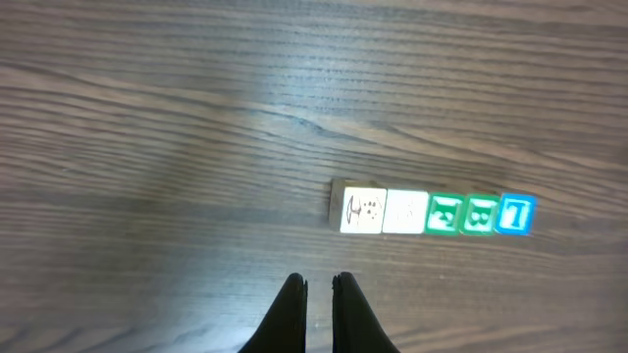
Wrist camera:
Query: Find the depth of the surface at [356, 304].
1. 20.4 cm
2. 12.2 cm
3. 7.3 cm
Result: 3. 7.3 cm
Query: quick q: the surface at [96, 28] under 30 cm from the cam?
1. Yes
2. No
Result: 1. Yes
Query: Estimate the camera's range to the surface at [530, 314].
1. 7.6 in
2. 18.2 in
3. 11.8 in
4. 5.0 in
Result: 3. 11.8 in
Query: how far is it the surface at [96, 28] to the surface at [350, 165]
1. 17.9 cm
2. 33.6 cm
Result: 1. 17.9 cm
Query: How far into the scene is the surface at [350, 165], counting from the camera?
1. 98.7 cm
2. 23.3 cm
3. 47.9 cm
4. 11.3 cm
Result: 2. 23.3 cm
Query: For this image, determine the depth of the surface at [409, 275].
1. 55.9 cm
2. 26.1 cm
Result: 2. 26.1 cm
